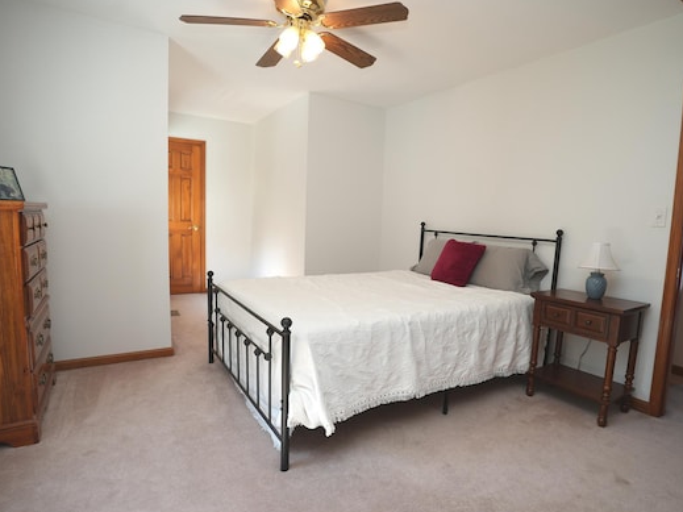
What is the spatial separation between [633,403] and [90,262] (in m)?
3.95

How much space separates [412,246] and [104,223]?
9.43 feet

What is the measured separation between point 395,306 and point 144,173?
2212 millimetres

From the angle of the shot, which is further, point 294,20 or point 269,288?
point 269,288

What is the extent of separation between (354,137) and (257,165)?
1.95 metres

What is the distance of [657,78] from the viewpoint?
8.12 feet

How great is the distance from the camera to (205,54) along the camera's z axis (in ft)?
11.5

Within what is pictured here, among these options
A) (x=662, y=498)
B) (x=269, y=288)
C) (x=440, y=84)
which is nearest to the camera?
(x=662, y=498)

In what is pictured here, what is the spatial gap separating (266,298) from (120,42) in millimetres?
2180

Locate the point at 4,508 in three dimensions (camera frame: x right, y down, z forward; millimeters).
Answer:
(-1316, 995, 1681)

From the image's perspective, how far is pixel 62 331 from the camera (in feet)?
10.2

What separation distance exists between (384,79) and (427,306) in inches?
93.6

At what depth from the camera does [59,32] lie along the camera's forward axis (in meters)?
2.94

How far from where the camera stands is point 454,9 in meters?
2.49

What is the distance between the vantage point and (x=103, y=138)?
3115mm

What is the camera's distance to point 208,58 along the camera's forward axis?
142 inches

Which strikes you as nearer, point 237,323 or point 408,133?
point 237,323

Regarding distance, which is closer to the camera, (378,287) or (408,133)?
(378,287)

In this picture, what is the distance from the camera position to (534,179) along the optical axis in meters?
3.20

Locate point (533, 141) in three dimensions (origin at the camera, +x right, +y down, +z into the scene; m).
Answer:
(1.56, -0.92, 3.21)

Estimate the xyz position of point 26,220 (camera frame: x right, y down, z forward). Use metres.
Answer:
(-1.57, -0.18, 2.18)

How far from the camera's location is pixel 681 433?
7.33ft

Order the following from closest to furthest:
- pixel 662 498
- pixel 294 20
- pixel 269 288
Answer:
1. pixel 662 498
2. pixel 294 20
3. pixel 269 288
